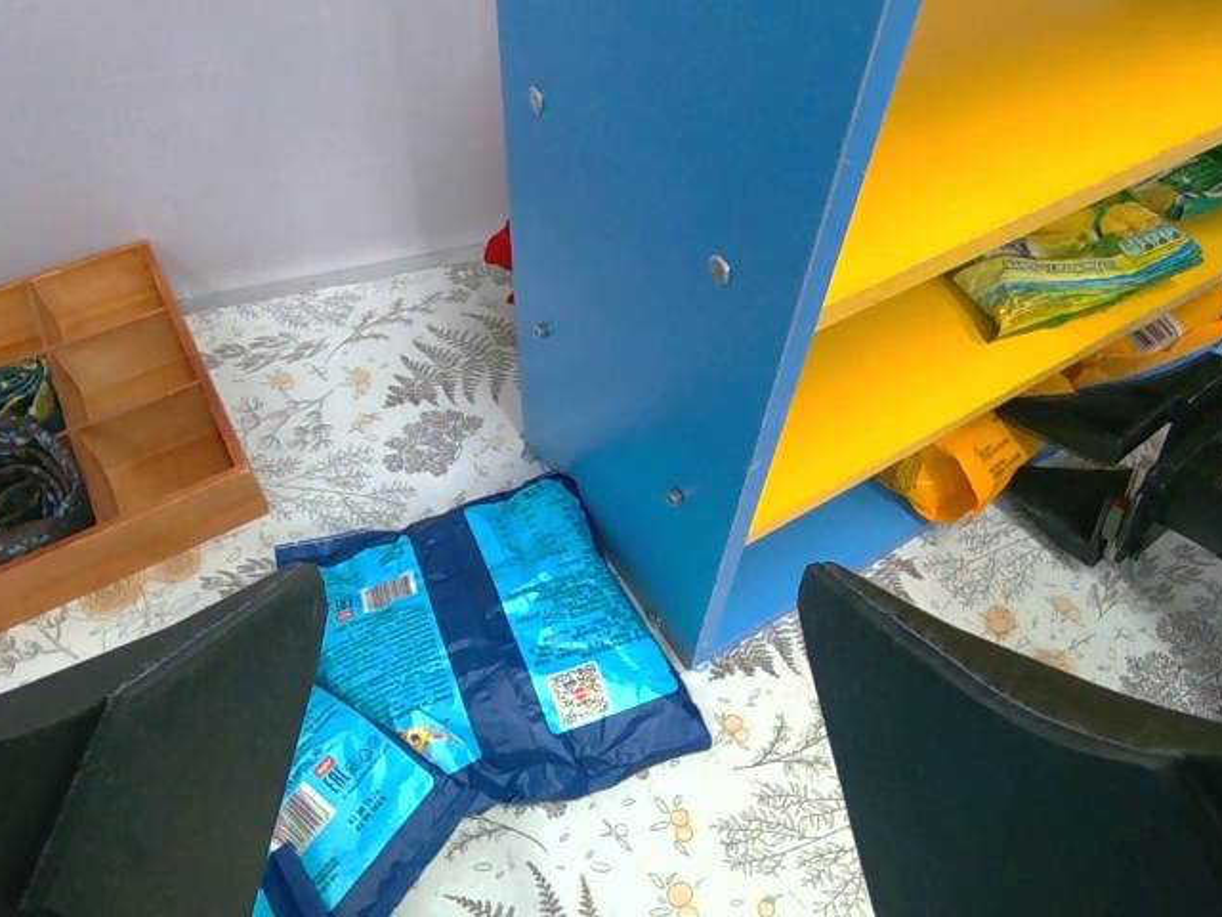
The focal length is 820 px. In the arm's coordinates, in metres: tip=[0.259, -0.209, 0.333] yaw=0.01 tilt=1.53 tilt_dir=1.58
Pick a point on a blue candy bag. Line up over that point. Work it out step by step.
Blue candy bag: at (493, 654)
Where the gripper would land: (555, 903)
Gap right in the picture ≈ -0.035 m
Gap up in the picture ≈ 0.112 m
Picture right, in the arm's axes = (cos(yaw), sin(yaw)) = (cos(0.01), sin(0.01)) = (1.000, 0.010)
Picture up, in the arm's axes = (-sin(yaw), cos(yaw)) = (-0.010, 1.000)
Move = gap right · picture right + gap up · picture up = -0.035 · (1.000, 0.010) + 0.112 · (-0.010, 1.000) = (-0.036, 0.112) m
Target = tip + move = (0.259, -0.209) + (-0.036, 0.112) = (0.223, -0.097) m
Distance to move = √((-0.036)² + 0.112²) = 0.118 m
Lined up before moving (within 0.02 m)? 0.118 ≥ 0.02, so no
